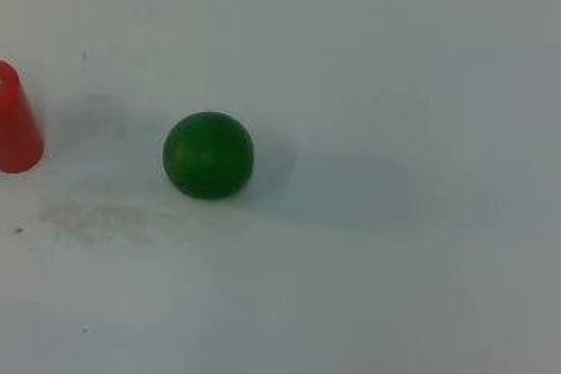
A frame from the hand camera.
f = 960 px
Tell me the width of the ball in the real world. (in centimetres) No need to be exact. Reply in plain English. It's about 4 centimeters across.
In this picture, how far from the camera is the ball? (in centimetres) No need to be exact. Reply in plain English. 45 centimeters.
